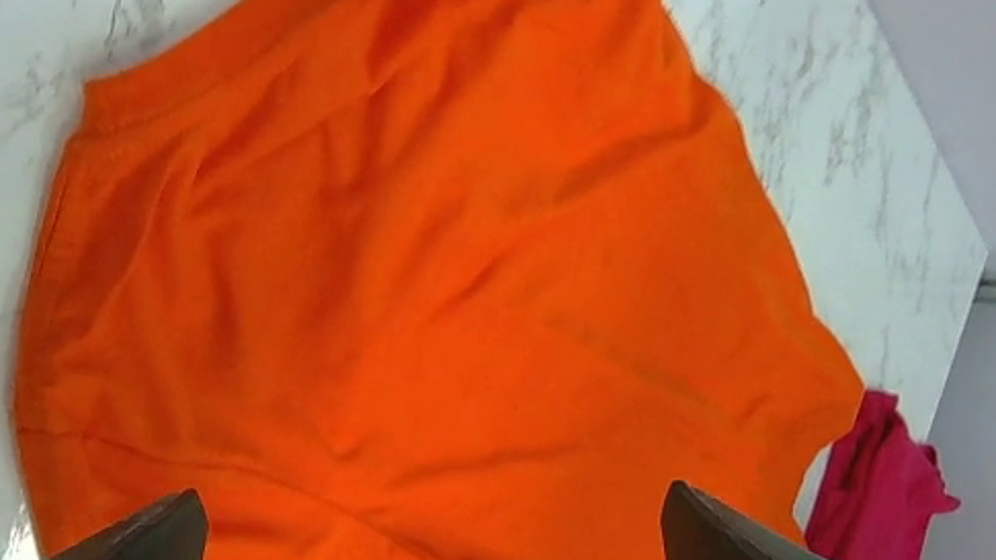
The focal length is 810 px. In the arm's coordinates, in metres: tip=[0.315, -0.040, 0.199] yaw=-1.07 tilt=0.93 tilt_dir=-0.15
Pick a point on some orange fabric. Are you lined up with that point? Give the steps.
Orange fabric: pixel (415, 263)
Going straight down, the gripper lands at: (113, 382)
Error right in the image ≈ 0.134 m
Error up in the image ≈ 0.041 m
Image right, in the arm's axes = (cos(yaw), sin(yaw)) = (cos(-1.07), sin(-1.07)) = (0.480, -0.877)
Image up, in the arm's axes = (-sin(yaw), cos(yaw)) = (0.877, 0.480)
Move = error right × image right + error up × image up = 0.134 × (0.480, -0.877) + 0.041 × (0.877, 0.480) = (0.100, -0.098) m
New position = tip + move = (0.315, -0.040) + (0.100, -0.098) = (0.415, -0.138) m
Length of the move = √(0.100² + (-0.098)²) = 0.140 m
Lined up (within 0.02 m)? 0.140 ≥ 0.02, so no
